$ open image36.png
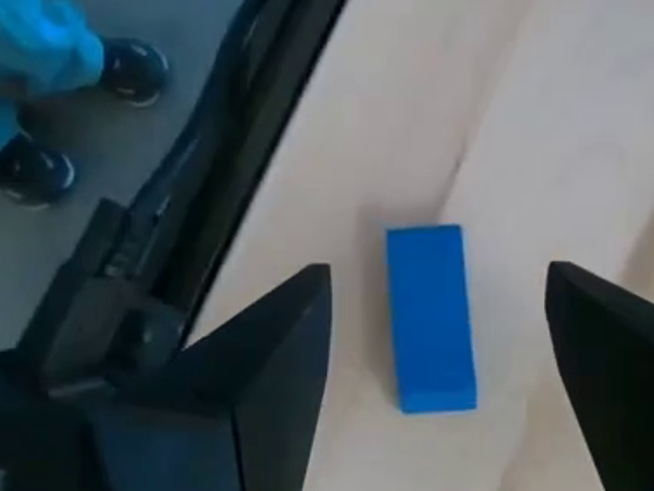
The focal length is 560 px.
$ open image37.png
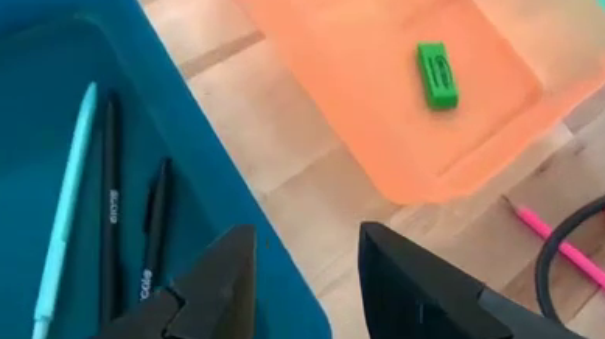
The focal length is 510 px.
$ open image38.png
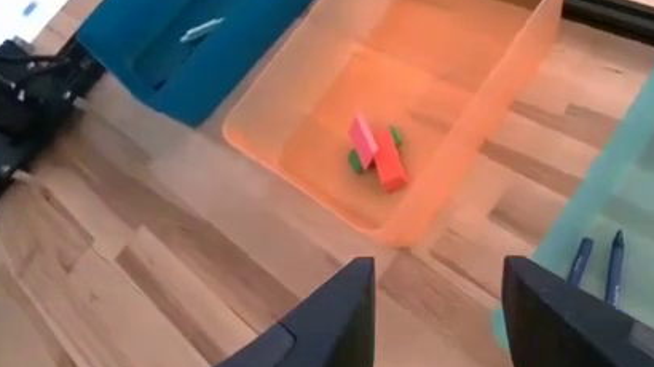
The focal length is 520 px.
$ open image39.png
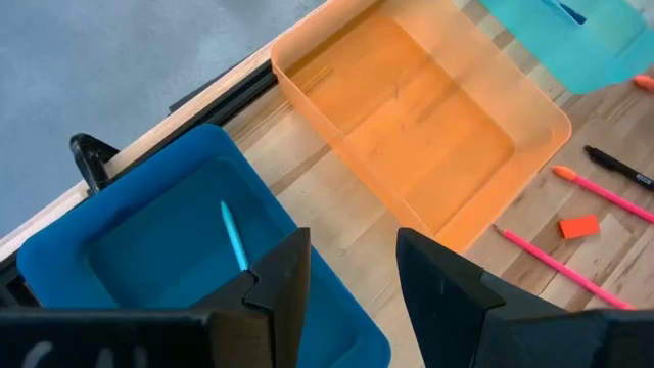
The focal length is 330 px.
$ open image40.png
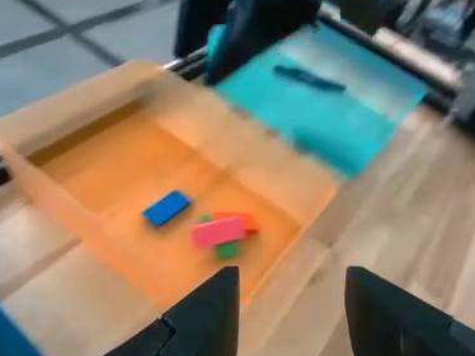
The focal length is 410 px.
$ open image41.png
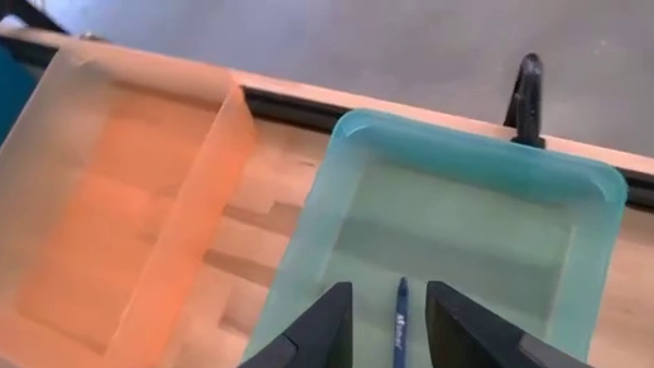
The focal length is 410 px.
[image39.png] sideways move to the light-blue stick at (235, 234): Left by 10.4 cm
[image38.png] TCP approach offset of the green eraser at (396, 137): 33.6 cm
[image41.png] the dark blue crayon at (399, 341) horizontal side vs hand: Right
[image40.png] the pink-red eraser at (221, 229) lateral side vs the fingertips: Left
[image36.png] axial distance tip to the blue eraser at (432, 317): 3.5 cm
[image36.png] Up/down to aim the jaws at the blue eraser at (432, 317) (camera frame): Down
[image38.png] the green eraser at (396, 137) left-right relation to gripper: Left
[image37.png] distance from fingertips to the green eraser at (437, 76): 27.8 cm
